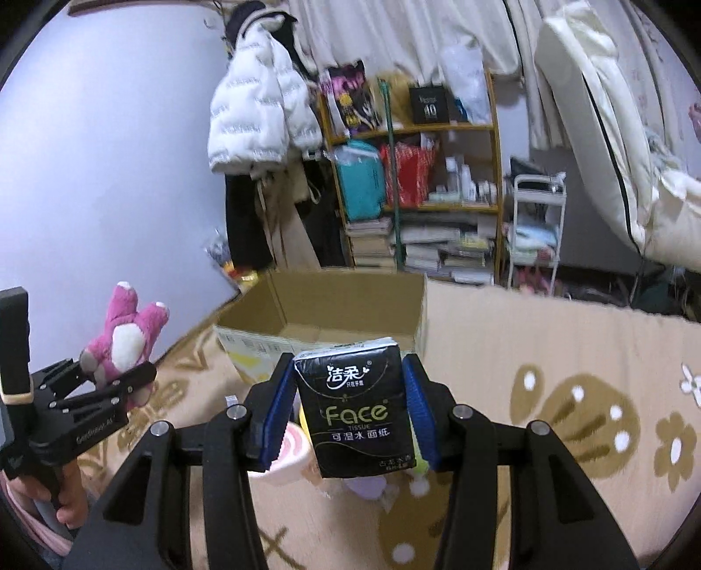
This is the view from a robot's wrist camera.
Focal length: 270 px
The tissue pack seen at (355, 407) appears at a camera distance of 101 mm.
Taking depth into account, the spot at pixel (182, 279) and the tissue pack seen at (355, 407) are 1316 mm apart.
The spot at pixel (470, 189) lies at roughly 984 mm from the camera.
